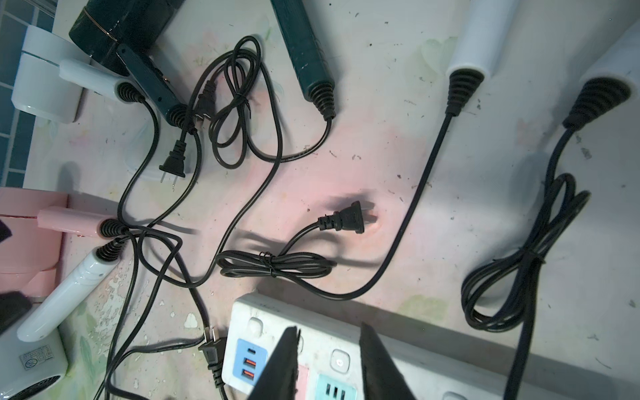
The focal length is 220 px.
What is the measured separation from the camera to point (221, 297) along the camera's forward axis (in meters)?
0.263

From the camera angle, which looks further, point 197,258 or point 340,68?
point 197,258

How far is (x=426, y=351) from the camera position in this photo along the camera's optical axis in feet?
0.607

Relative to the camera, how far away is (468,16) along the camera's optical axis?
7.16 inches

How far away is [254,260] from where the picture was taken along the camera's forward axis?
222 millimetres

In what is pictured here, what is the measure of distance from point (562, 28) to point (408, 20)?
0.118 meters

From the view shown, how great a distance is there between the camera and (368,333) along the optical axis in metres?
0.087

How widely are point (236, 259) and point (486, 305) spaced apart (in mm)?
227

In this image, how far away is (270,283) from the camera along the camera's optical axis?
0.243 m

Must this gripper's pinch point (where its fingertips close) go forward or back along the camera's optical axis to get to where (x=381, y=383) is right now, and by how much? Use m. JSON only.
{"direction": "back", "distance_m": 0.030}

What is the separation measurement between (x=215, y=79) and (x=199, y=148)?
0.087 meters

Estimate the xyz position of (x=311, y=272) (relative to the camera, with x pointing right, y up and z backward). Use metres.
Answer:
(-0.011, -0.058, -0.214)

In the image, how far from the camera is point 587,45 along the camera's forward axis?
0.562 ft

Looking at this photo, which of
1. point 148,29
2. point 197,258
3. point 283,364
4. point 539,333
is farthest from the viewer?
point 148,29

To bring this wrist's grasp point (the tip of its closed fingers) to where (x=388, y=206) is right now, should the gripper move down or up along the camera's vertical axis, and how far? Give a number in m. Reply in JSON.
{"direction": "up", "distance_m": 0.051}

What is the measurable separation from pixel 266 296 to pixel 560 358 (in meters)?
0.244

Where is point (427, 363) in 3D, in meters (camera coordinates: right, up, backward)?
(0.078, -0.109, -0.167)

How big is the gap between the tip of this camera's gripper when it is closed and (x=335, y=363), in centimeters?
11.4

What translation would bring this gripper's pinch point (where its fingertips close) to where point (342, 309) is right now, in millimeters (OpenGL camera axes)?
(18, -41, -121)

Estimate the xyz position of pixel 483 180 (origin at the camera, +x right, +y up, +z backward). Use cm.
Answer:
(13.3, 2.0, -18.7)

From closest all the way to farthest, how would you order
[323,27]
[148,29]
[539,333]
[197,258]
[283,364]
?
[283,364] → [539,333] → [323,27] → [197,258] → [148,29]

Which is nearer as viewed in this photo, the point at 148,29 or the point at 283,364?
the point at 283,364

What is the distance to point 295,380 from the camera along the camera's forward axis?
0.107m

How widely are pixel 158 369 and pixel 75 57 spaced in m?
0.441

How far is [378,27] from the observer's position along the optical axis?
22.5 cm

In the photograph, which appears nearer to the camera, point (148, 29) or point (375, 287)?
point (375, 287)

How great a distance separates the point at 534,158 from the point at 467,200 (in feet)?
0.183
